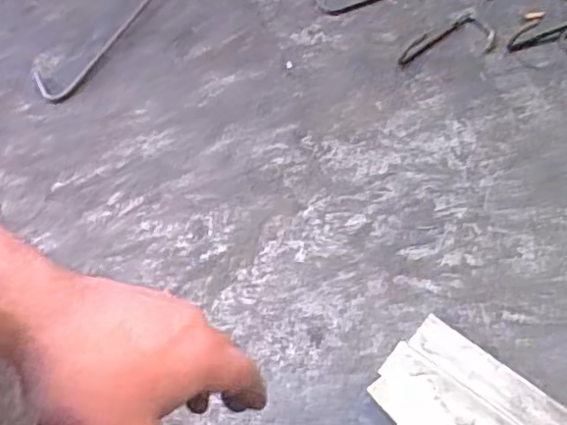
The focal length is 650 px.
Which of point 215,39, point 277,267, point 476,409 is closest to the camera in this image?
point 476,409

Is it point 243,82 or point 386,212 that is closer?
point 386,212

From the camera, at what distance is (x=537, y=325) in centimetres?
78.7

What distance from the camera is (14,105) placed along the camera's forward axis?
0.961 meters

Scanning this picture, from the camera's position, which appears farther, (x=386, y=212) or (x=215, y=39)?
(x=215, y=39)

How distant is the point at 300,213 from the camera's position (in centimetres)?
86.5

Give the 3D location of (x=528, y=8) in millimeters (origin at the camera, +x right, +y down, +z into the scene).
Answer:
(384, -320, 1014)

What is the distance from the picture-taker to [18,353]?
30.2 cm

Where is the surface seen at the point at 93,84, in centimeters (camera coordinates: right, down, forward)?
(-28.0, -18.8, 96.4)

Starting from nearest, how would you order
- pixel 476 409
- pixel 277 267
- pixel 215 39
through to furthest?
pixel 476 409 < pixel 277 267 < pixel 215 39

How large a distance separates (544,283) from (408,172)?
0.226 m

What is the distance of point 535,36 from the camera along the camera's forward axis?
39.07 inches

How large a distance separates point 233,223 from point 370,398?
11.22 inches

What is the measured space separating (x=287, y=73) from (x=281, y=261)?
0.304 metres

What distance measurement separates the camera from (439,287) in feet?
2.668

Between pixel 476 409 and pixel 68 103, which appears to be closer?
pixel 476 409

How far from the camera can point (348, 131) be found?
3.028 feet

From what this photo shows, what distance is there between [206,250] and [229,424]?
0.222 m

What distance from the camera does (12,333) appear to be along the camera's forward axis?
29.9 centimetres

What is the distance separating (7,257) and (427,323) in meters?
0.578

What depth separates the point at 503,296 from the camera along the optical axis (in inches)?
31.70

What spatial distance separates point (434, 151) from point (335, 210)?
16.7 centimetres

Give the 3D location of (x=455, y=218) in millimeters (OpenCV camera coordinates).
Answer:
(227, 8, 858)
